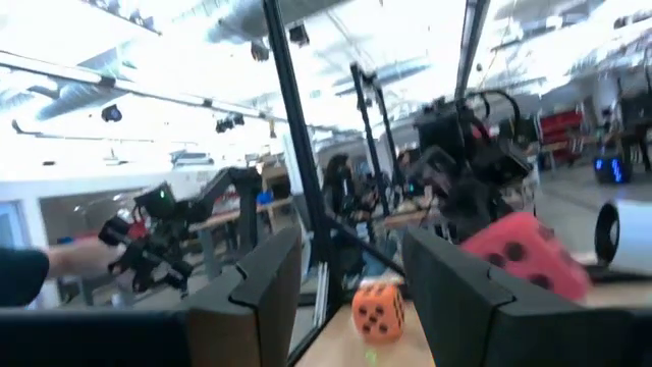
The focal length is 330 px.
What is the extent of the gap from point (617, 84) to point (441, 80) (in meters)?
2.50

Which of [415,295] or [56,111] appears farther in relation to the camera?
[56,111]

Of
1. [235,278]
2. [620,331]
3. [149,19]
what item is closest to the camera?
[620,331]

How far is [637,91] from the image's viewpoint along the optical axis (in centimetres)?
480.2

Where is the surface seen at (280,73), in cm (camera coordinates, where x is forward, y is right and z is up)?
(84.6, -11.2, 27.2)

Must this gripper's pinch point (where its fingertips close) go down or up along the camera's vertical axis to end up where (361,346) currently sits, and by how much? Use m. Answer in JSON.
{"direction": "down", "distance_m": 0.285}

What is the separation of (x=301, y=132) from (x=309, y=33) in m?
3.67

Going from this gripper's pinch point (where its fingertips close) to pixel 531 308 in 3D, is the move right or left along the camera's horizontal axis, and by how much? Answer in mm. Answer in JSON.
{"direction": "right", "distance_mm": 25}

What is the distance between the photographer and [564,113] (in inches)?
203.70

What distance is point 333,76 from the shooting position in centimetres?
521.1

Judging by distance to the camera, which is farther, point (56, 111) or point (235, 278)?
point (56, 111)

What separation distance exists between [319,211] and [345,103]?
16.353ft

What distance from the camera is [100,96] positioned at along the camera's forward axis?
3680 mm

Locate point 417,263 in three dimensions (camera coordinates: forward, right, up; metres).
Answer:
(0.093, 0.026, -0.023)

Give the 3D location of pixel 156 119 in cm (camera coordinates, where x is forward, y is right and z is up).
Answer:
(534.3, -271.9, 98.2)

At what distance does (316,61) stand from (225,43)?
1628mm

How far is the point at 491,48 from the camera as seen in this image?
5212 mm

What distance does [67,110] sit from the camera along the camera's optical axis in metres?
3.78

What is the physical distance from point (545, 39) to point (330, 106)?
3439 millimetres

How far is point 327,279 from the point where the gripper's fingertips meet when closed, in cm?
73.5

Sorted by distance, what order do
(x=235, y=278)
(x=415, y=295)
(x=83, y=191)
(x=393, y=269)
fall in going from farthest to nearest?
(x=83, y=191) > (x=393, y=269) > (x=415, y=295) > (x=235, y=278)

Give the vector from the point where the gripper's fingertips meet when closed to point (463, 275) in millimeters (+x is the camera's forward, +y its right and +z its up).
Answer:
(-38, 19, -2)

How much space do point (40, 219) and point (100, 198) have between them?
751mm

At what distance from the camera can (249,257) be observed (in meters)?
0.08

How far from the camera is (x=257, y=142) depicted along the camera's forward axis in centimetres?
590.7

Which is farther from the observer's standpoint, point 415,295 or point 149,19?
point 149,19

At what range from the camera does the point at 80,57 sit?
3.08m
